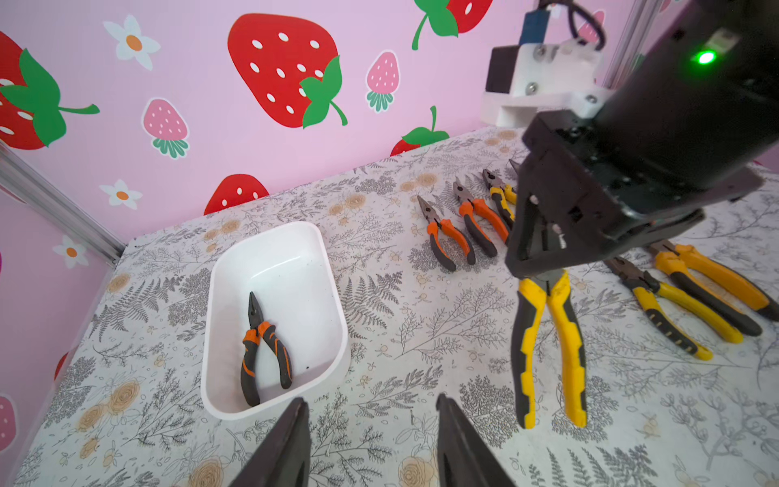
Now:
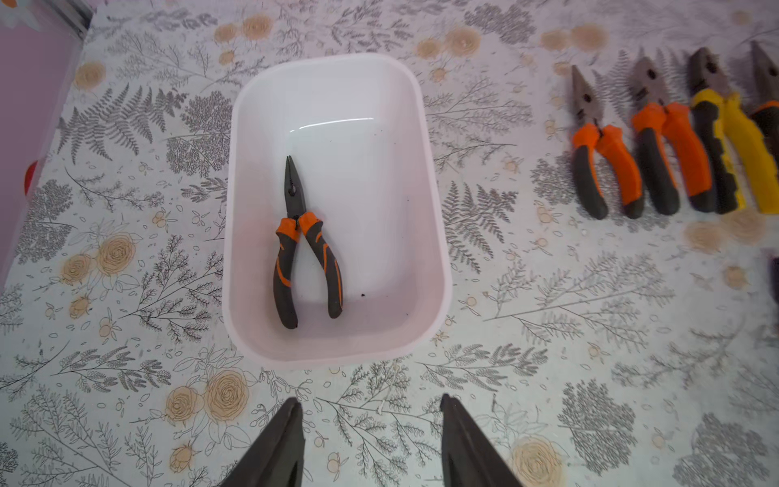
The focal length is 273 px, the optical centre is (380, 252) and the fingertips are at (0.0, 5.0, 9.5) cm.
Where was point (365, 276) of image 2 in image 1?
[307, 353]
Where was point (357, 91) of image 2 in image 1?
[290, 243]
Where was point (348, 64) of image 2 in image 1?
[280, 231]
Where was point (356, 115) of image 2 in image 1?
[291, 256]
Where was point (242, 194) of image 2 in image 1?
[219, 326]
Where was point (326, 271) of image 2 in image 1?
[277, 355]
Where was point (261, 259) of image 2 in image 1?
[233, 365]
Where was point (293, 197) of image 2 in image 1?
[254, 316]
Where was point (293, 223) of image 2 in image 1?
[254, 331]
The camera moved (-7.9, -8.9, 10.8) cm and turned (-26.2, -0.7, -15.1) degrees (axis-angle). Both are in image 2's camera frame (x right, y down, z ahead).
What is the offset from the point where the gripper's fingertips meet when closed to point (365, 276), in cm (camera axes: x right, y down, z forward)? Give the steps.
Match in image 1: (307, 353)
Lens distortion: small, but non-square pixels can throw off triangulation
Depth by eye ~ 24.8 cm
Right of the camera = (x - centre x) * depth / focal length = (365 - 380) * 24.8 / 273 = -1.4 cm
Down from the camera = (y - centre y) * depth / focal length = (276 - 252) * 24.8 / 273 = 2.2 cm
From the fingertips = (right, down, depth) - fingertips = (-1.4, 2.2, 24.8) - (0.0, 5.0, 9.5) = (-1.4, -2.8, 15.3) cm
Would the fingertips close on that exact spot? no
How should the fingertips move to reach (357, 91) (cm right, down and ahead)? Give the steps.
Match in image 1: (290, 243)
Lens distortion: small
Without the rotation = (290, 243) rotated by (26.2, 0.7, 15.1) degrees = (305, 80)
Parallax in x = 305 - 357 = -52 px
Pixels from centre = 305 - 380 = -75 px
Depth = (focal length * move right - pixels from centre * move ahead) / parallax = (273 * (-7.9) - (-75) * 10.8) / (-52) = (-2156.7 - (-810)) / (-52) = -1346.7 / (-52) = 25.9 cm
Right of the camera ~ -2.2 cm
Down from the camera ~ -14.3 cm
From the fingertips = (right, down, depth) - fingertips = (-2.2, -14.3, 25.9) - (0.0, 5.0, 9.5) = (-2.2, -19.3, 16.4) cm
Would the fingertips close on that exact spot? no
